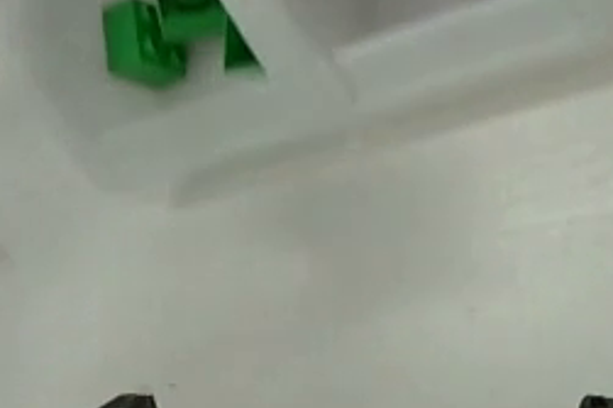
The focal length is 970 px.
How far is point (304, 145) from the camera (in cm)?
40.8
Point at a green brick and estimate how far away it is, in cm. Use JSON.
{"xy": [140, 54], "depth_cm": 42.1}
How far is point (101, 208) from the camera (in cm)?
46.8
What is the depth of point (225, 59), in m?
0.395
